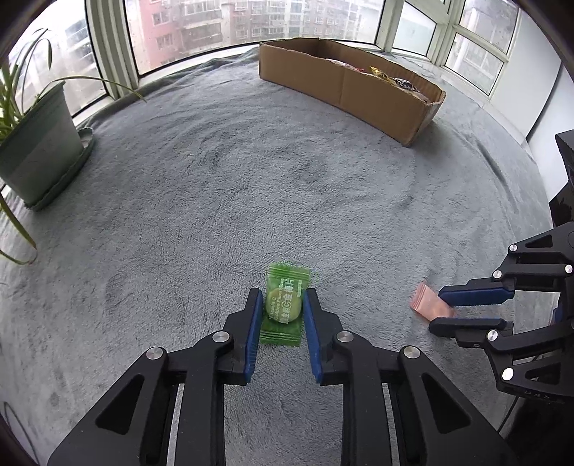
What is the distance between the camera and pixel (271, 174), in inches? It's roughly 7.0 in from the lens.
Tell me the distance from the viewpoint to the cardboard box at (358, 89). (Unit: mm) 201 mm from the camera.
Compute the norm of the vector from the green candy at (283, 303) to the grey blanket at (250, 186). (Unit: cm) My estimate is 9.5 cm.
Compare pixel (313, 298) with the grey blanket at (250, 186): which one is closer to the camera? I'd say pixel (313, 298).
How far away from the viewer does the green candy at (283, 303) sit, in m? Roughly 0.120 m.
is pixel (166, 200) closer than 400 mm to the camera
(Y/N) Y
